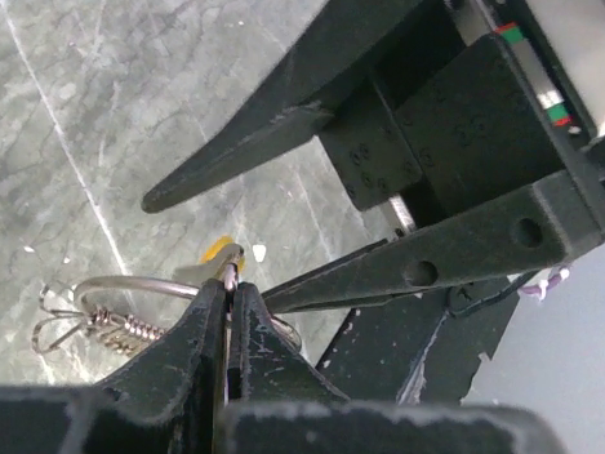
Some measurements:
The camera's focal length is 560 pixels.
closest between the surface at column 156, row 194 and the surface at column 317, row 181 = the surface at column 156, row 194
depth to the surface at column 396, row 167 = 173 mm
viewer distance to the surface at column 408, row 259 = 165 mm
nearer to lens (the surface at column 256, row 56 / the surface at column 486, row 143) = the surface at column 486, row 143
